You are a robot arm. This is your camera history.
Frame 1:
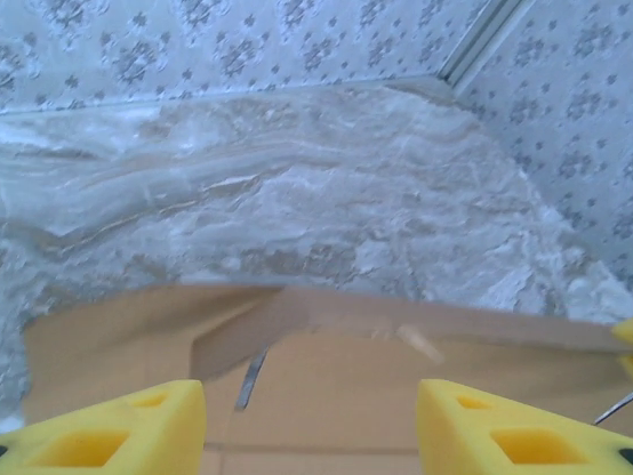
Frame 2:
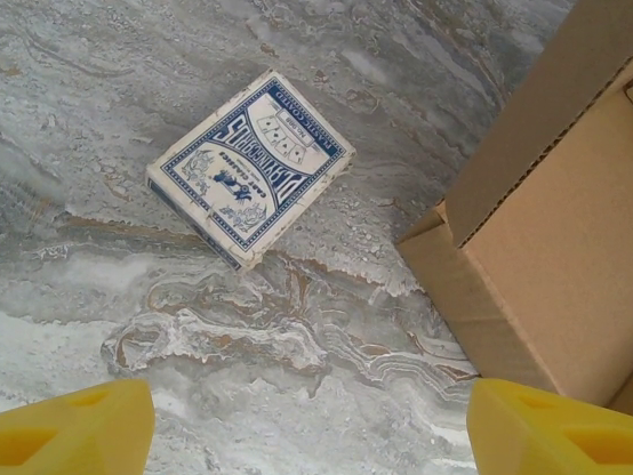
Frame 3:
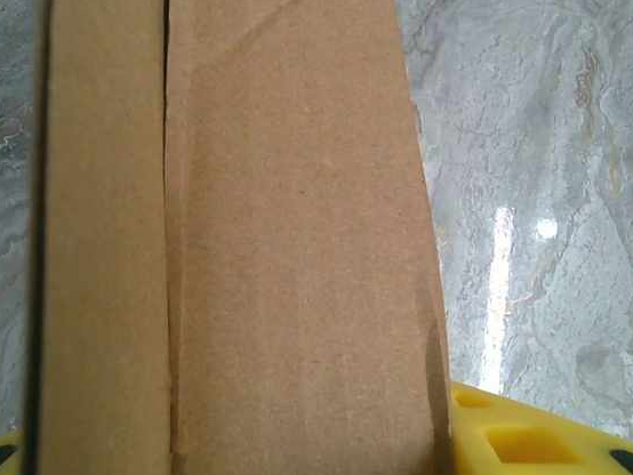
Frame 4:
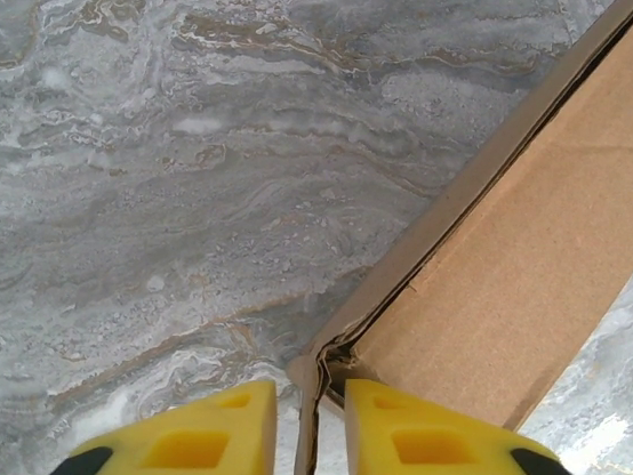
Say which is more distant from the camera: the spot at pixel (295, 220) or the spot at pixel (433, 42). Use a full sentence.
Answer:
Ranking the spot at pixel (295, 220) and the spot at pixel (433, 42) by depth, the farther comes out as the spot at pixel (433, 42).
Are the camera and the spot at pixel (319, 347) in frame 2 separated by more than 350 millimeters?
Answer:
No.
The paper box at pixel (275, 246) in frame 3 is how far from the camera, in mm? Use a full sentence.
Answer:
The photo places the paper box at pixel (275, 246) in frame 3 at a depth of 78 millimeters.
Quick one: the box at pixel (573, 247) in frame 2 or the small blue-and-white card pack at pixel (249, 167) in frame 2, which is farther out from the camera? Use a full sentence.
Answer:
In terms of distance to the camera, between the small blue-and-white card pack at pixel (249, 167) in frame 2 and the box at pixel (573, 247) in frame 2 the larger belongs to the box.
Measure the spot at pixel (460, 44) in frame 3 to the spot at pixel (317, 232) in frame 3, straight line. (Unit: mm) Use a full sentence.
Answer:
From the spot at pixel (460, 44) in frame 3 to the spot at pixel (317, 232) in frame 3 it is 284 millimeters.
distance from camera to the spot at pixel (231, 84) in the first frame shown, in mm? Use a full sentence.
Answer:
The photo places the spot at pixel (231, 84) in the first frame shown at a depth of 523 millimeters.
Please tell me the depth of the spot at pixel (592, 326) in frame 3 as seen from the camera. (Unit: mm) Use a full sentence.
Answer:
The camera depth at the spot at pixel (592, 326) in frame 3 is 255 millimeters.
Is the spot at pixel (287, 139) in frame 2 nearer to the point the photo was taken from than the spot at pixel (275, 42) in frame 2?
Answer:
Yes.
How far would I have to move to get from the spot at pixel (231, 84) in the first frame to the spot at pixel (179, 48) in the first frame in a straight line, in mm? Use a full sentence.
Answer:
Taking depth into account, the spot at pixel (231, 84) in the first frame and the spot at pixel (179, 48) in the first frame are 88 millimeters apart.
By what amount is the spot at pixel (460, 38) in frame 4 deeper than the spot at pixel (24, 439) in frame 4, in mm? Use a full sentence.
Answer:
The depth gap between the spot at pixel (24, 439) in frame 4 and the farther spot at pixel (460, 38) in frame 4 is 107 millimeters.
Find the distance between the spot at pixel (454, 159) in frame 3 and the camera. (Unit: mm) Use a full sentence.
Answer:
The photo places the spot at pixel (454, 159) in frame 3 at a depth of 280 millimeters.
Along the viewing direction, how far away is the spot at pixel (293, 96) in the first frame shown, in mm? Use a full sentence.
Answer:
The estimated depth of the spot at pixel (293, 96) in the first frame shown from the camera is 553 millimeters.
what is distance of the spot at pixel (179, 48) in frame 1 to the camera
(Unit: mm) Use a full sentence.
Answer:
Along the camera's viewing axis, the spot at pixel (179, 48) in frame 1 is 443 millimeters out.
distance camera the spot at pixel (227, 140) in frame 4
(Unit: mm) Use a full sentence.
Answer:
In camera coordinates, the spot at pixel (227, 140) in frame 4 has a depth of 311 millimeters.
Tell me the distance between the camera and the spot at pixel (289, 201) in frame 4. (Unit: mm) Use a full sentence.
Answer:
The camera depth at the spot at pixel (289, 201) in frame 4 is 302 millimeters.
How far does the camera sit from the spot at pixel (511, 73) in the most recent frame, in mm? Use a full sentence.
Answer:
The spot at pixel (511, 73) in the most recent frame has a depth from the camera of 347 millimeters.
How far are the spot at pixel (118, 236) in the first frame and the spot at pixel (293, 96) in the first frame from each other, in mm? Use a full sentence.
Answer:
The direct distance between the spot at pixel (118, 236) in the first frame and the spot at pixel (293, 96) in the first frame works out to 292 millimeters.
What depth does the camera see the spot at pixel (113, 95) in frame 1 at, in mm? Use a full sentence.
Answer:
The spot at pixel (113, 95) in frame 1 has a depth from the camera of 444 millimeters.
